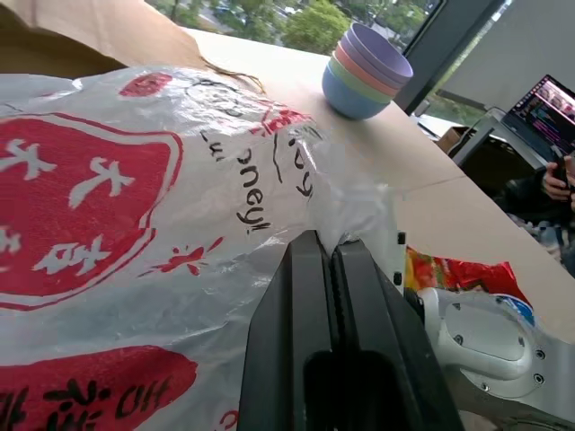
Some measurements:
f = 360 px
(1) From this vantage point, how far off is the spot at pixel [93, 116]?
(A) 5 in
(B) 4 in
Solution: (A) 5 in
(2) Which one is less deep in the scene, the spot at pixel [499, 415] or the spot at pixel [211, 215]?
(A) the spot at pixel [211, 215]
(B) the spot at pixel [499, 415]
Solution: (A) the spot at pixel [211, 215]
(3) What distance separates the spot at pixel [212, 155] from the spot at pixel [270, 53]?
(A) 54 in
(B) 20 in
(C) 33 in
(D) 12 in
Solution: (B) 20 in
